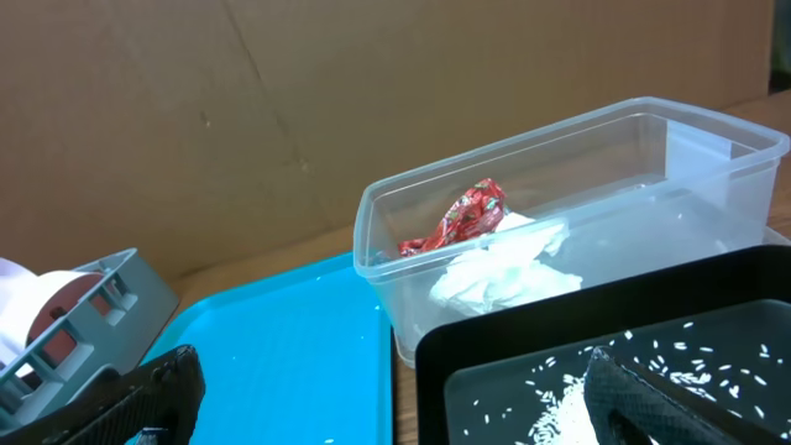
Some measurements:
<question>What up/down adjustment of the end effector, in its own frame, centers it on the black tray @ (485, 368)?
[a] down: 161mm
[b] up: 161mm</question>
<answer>[a]</answer>
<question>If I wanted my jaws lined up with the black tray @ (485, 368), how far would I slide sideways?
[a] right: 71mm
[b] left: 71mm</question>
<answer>[a]</answer>
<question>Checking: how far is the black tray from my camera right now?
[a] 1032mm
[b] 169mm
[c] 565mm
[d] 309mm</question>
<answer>[d]</answer>
